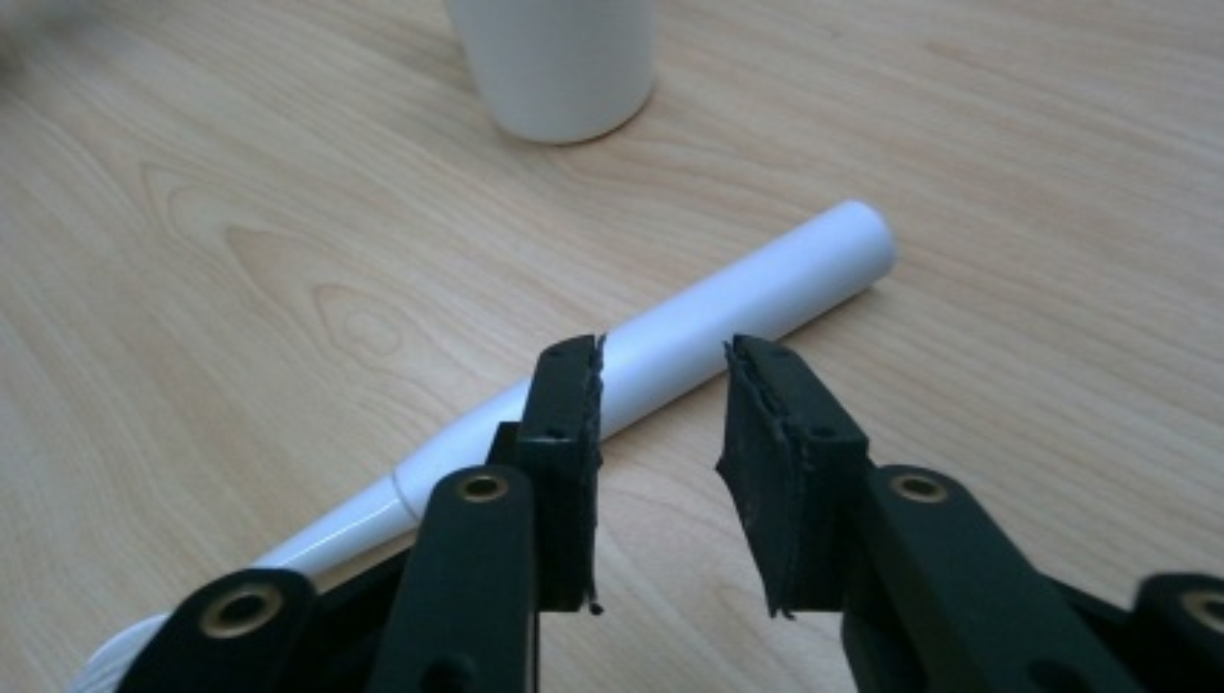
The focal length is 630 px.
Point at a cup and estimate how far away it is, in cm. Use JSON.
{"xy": [558, 50], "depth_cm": 21.0}
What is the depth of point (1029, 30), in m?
0.249
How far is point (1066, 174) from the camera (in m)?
0.207
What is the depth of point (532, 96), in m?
0.226
